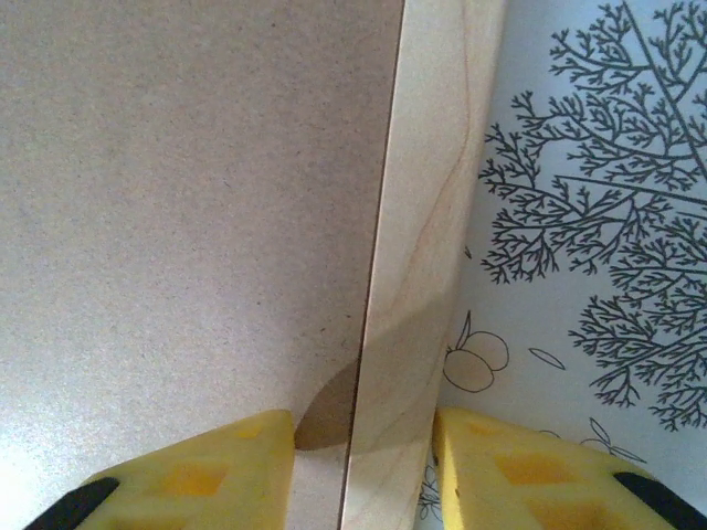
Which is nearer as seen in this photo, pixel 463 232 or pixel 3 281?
pixel 463 232

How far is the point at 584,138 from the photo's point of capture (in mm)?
75

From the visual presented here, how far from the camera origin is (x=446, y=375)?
9.4 centimetres

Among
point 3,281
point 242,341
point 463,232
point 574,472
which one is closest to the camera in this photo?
point 574,472

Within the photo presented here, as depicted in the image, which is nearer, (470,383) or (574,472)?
(574,472)

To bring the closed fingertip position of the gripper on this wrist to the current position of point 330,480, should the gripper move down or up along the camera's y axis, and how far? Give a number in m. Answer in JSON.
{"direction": "down", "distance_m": 0.022}

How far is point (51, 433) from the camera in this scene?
14.4cm

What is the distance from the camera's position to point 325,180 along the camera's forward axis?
9.6 centimetres

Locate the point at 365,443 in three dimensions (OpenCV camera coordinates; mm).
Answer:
(2, 44, 105)

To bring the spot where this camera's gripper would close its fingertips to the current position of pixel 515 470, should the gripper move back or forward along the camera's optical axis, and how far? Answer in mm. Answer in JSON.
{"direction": "back", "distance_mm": 21}

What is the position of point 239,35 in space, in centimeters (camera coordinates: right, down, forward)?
(-2.5, -5.0, 9.3)

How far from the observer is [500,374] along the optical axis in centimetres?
9.0

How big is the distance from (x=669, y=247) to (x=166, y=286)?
11.4 centimetres

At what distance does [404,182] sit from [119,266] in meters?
0.083

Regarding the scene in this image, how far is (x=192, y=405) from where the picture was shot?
0.398ft

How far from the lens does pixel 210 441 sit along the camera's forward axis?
0.076 metres

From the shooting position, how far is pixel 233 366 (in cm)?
11.4

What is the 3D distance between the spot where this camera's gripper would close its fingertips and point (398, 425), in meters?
0.012

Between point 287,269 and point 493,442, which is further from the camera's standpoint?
point 287,269

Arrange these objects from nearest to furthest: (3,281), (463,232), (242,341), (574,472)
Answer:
(574,472) → (463,232) → (242,341) → (3,281)

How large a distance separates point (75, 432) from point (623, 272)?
0.162m

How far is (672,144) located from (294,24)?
74 mm

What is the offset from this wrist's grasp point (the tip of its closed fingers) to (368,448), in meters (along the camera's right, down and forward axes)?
(0.002, 0.010, 0.012)

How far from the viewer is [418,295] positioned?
92 millimetres

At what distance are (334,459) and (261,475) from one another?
1.86 inches

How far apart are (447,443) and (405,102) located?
2.59 inches

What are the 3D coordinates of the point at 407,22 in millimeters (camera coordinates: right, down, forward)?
(9, -45, 80)
